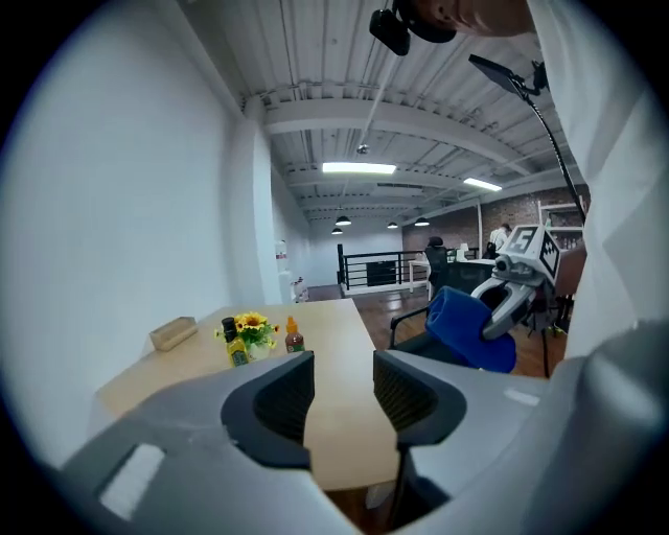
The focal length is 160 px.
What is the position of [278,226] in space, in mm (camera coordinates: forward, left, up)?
(2791, 1103, 808)

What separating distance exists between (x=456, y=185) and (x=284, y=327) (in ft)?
16.163

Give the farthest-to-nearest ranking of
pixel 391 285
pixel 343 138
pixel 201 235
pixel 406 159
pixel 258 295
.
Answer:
pixel 391 285 → pixel 406 159 → pixel 343 138 → pixel 258 295 → pixel 201 235

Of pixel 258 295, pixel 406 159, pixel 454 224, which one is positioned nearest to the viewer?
pixel 258 295

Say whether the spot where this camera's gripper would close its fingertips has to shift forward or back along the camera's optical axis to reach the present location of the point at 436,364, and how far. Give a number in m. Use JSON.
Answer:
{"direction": "back", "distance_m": 0.035}

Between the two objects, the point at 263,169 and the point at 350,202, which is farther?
the point at 350,202

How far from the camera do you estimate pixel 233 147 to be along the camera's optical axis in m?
1.145

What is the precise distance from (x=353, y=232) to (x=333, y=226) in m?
0.687

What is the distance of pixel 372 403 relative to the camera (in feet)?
0.973

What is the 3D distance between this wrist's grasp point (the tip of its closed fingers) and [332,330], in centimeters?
60.1

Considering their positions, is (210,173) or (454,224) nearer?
(210,173)

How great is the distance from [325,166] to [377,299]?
272.7 cm

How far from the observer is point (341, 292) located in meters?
4.110

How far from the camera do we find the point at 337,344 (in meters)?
0.563

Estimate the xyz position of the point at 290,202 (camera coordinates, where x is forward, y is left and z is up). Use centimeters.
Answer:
(370.2, 119.6, 169.4)

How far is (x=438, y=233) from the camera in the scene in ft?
16.620

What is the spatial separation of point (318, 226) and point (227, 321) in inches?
198.65

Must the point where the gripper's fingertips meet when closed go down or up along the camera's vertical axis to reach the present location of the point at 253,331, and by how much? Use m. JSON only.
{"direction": "down", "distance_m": 0.144}

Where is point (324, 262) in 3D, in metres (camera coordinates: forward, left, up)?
(5.195, 0.434, 0.218)

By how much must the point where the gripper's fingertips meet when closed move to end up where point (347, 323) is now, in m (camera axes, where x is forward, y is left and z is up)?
(0.622, -0.039, -0.206)

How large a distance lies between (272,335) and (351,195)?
16.392ft

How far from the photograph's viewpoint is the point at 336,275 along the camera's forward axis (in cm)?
521.2

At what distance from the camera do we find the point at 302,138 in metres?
2.073

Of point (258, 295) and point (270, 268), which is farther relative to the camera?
point (270, 268)

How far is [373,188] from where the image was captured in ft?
12.675

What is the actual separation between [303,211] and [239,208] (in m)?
4.074

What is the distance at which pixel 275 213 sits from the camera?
8.624 ft
